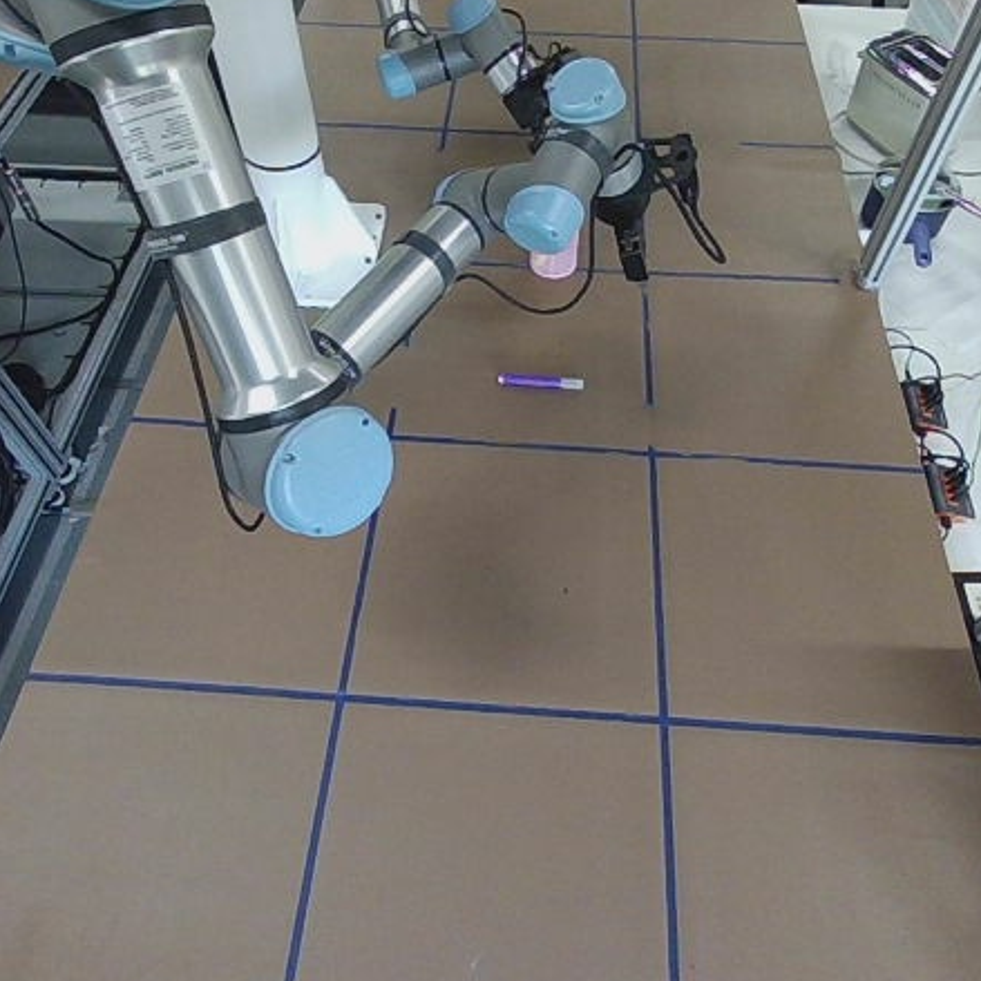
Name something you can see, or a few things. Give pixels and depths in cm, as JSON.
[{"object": "purple highlighter pen", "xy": [521, 381], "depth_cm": 131.2}, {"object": "silver toaster", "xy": [897, 77], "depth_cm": 174.1}, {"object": "orange terminal block strip", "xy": [946, 479], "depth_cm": 129.4}, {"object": "aluminium frame post", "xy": [953, 124], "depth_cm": 117.0}]
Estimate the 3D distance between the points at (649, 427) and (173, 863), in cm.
85.4
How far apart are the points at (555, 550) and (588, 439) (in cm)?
20.2
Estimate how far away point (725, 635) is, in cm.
106.6
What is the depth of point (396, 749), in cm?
98.7
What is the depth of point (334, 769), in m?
0.975
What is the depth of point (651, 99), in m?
1.779
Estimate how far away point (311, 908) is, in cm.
89.2
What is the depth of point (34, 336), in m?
2.358
